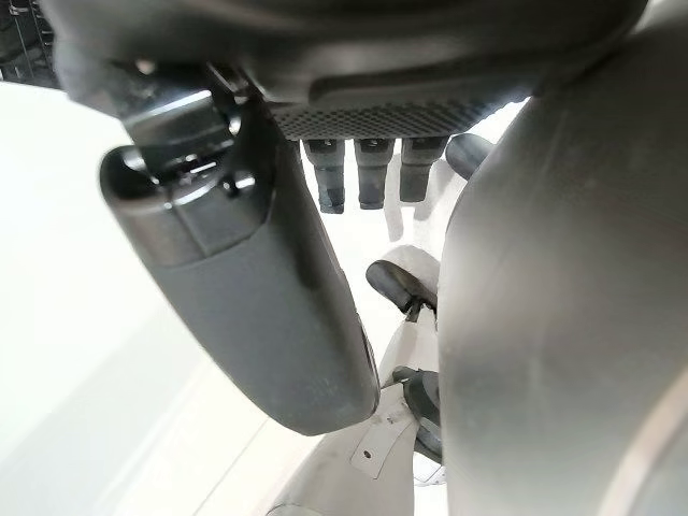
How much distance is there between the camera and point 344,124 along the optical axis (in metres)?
0.077

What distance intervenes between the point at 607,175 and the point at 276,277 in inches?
3.18

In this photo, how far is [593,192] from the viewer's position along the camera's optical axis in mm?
79

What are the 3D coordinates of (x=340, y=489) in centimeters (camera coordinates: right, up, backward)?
(-0.2, -16.3, -24.0)

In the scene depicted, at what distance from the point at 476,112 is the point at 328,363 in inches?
2.71

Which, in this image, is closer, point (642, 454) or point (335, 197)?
point (642, 454)

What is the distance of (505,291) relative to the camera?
9.6 cm

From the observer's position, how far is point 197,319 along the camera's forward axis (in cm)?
6.5

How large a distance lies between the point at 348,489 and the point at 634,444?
8.81 inches

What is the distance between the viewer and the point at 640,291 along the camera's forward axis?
6.7cm

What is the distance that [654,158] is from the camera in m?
0.069

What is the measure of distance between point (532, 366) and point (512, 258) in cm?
3.0

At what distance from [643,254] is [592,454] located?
45mm

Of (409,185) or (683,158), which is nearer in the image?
(683,158)

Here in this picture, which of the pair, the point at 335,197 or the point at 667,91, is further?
the point at 335,197

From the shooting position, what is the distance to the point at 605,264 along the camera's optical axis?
2.91 inches

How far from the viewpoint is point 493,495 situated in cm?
9.5

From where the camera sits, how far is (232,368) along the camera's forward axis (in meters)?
0.075

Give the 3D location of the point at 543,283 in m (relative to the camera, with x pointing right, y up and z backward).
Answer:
(0.053, -0.004, -0.086)

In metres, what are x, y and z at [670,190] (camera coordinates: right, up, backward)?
(0.066, 0.016, -0.065)

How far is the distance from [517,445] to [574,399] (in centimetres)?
2.2
